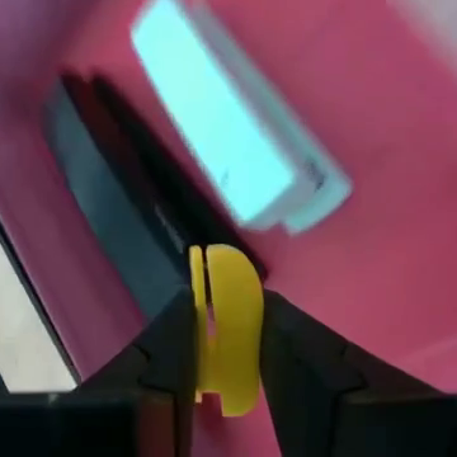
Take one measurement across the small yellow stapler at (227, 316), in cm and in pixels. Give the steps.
Physical size ≈ 4.0 cm
Edge pixels: (224, 243), (232, 416)
Size in pixels = √((232 − 224)² + (416 − 243)²) = 173 px
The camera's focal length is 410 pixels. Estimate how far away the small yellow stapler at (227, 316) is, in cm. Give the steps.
Distance from the camera = focal length × physical size / size in pixels = 410 × 4.0 / 173 = 9.5 cm
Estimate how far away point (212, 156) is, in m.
0.15
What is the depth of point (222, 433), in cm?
22.0
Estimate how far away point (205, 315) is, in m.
0.09
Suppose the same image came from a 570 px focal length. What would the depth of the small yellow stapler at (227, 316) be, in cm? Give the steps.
Distance from the camera = focal length × physical size / size in pixels = 570 × 4.0 / 173 = 13.2 cm
